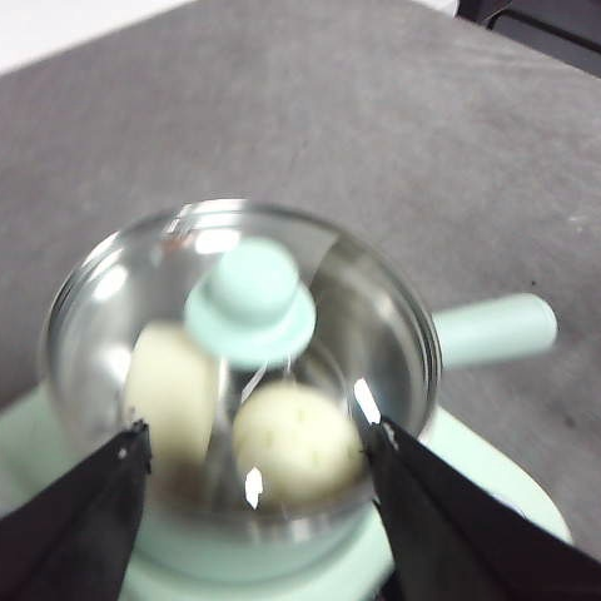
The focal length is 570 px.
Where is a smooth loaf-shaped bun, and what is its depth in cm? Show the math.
Location: (294, 435)
Endpoints: (237, 460), (353, 424)
Size in pixels = √((353 - 237)² + (460 - 424)²) = 121 px
True size ≈ 5.2 cm
Distance from the camera = focal length × true size / size in pixels = 570 × 5.2 / 121 = 24.5 cm
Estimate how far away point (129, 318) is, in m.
0.258
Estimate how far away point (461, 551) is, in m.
0.077
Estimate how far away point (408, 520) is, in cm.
9.7
